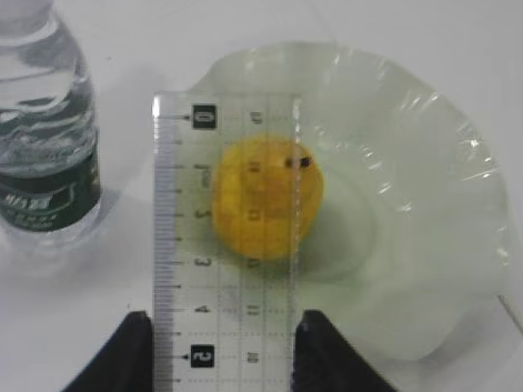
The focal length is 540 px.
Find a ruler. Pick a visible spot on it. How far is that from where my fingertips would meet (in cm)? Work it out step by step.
Where the fingertips would meet: pixel (221, 327), depth ~ 12.1 cm
Ruler: pixel (225, 318), depth ~ 12.4 cm
Forward = object depth - fingertip depth = 12.4 - 12.1 = 0.3 cm
Right of the fingertips ~ 0.1 cm
Down from the fingertips ~ -0.2 cm
Distance = sqrt(forward**2 + right**2 + down**2) = sqrt(0.3**2 + 0.1**2 + (-0.2)**2) = 0.4 cm
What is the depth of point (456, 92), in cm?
46.2
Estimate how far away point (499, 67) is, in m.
0.487
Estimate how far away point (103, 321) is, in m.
0.315
